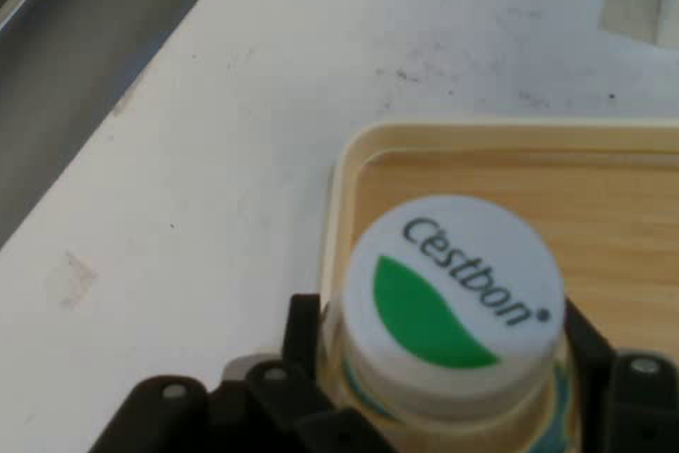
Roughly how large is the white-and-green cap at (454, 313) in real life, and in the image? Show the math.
Real span ≈ 4.0 cm
Edge pixels: (454, 196), (454, 418)
Apparent span = 418 - 196 = 222 px
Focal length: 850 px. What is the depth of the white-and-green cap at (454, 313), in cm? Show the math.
Distance from the camera = focal length × real span / apparent span = 850 × 4.0 / 222 = 15.3 cm
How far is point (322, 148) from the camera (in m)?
0.36
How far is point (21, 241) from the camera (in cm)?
38.4
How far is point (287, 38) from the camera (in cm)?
38.2
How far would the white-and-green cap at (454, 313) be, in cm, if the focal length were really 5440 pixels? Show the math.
Distance from the camera = focal length × real span / apparent span = 5440 × 4.0 / 222 = 98.0 cm
